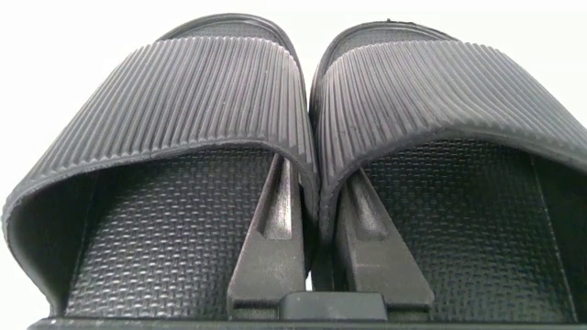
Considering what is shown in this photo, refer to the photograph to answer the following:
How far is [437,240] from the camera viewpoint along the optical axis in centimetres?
10.1

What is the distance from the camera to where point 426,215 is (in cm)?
10.7

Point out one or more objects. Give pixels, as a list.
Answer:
- black slippers (183,119)

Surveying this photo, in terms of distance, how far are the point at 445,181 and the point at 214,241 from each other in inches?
3.38

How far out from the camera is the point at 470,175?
0.367 feet

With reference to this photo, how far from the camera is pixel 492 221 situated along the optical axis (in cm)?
10.5

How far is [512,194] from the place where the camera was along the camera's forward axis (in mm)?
109

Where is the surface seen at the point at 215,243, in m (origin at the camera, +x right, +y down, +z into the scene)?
(-0.025, 0.025, 0.096)

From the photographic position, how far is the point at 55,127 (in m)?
0.216

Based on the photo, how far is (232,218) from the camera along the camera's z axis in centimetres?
10.0

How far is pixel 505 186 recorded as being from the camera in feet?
0.363

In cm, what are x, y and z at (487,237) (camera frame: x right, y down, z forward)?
(6.8, 2.5, 10.3)
